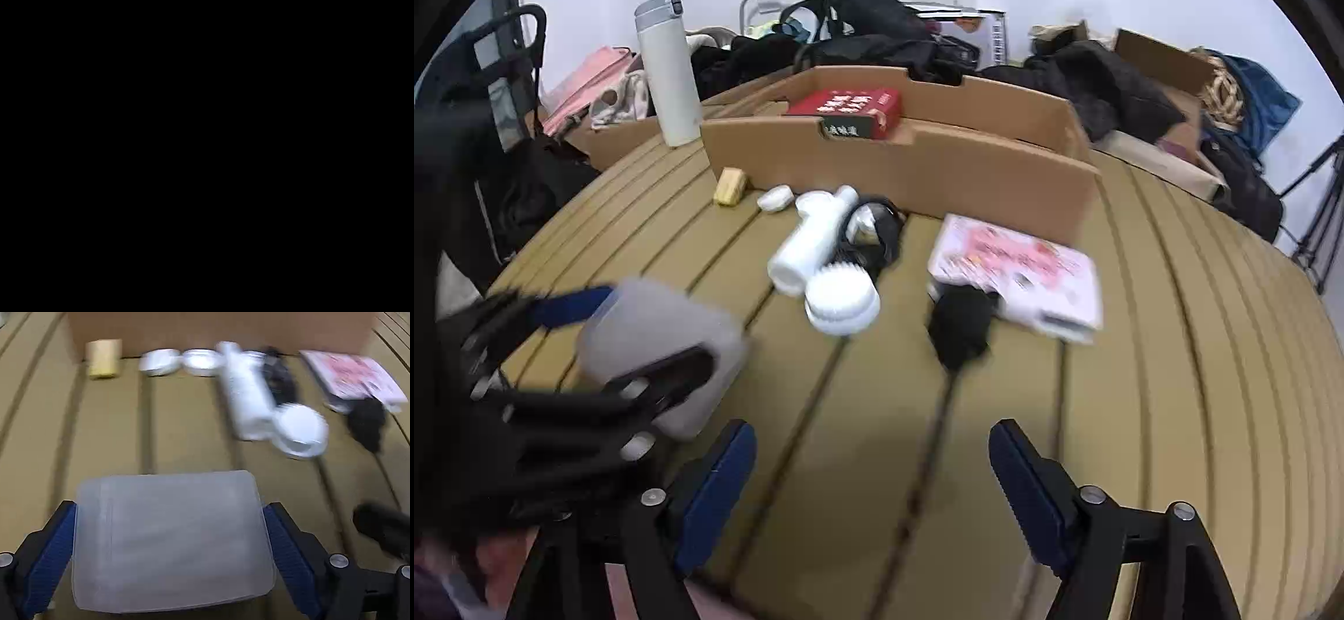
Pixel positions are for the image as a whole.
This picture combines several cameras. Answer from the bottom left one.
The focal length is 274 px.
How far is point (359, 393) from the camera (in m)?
0.193
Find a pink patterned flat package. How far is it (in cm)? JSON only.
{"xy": [357, 376], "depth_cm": 21.1}
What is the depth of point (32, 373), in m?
0.240
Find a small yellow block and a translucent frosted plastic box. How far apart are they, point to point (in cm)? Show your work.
Small yellow block: at (105, 358), depth ≈ 22.1 cm
Translucent frosted plastic box: at (173, 540), depth ≈ 10.2 cm
Gap in the image plane ≈ 11.9 cm
Depth gap = 22.1 − 10.2 = 11.9 cm
Straight-line distance = √(gap in the image plane² + depth gap²) = √(11.9² + 11.9²) = 16.8 cm
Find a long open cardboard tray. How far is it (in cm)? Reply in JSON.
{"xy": [217, 320], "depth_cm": 21.3}
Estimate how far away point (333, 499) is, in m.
0.155
